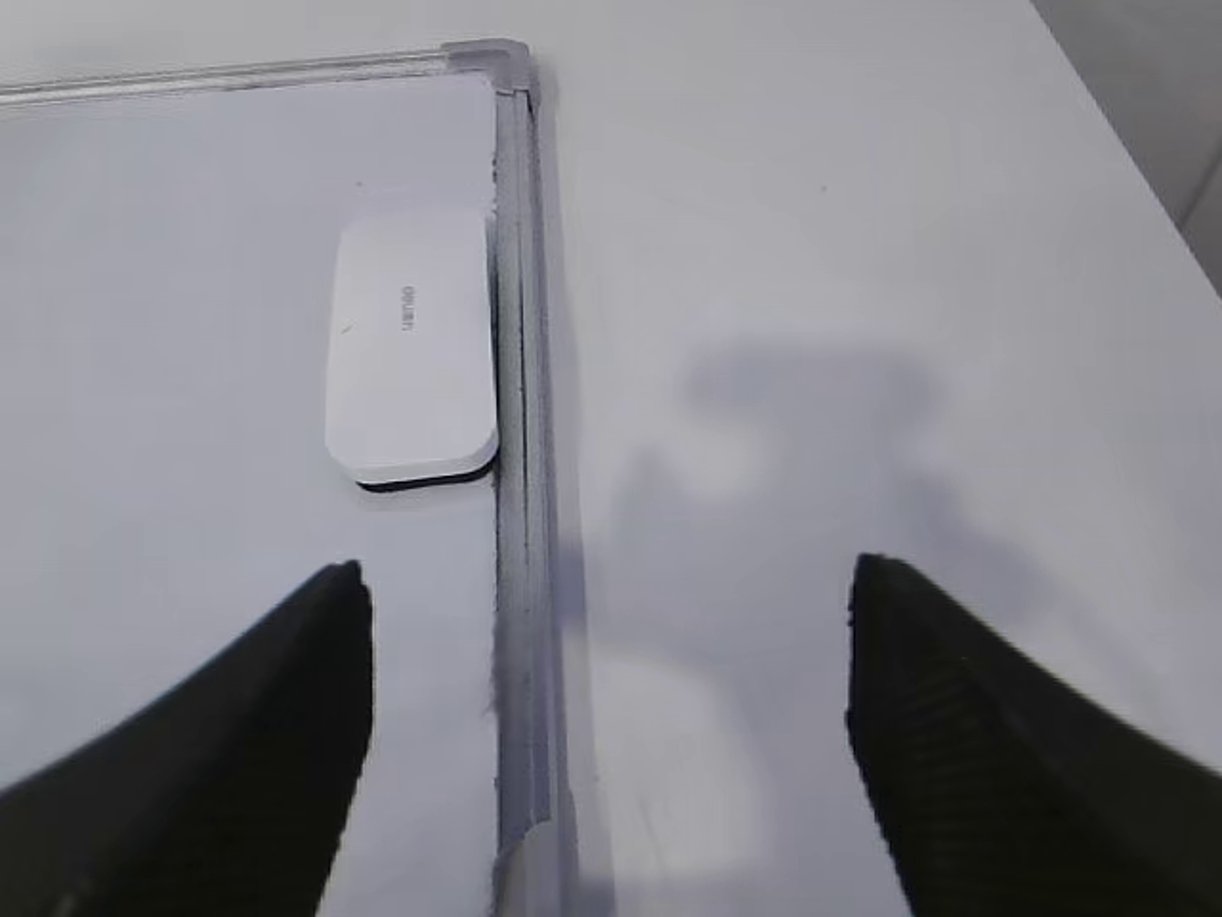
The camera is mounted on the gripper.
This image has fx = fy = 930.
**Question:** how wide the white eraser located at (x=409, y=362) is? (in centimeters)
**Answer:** 6.2 centimeters

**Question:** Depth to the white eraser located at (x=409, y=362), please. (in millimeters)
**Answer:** 357 millimeters

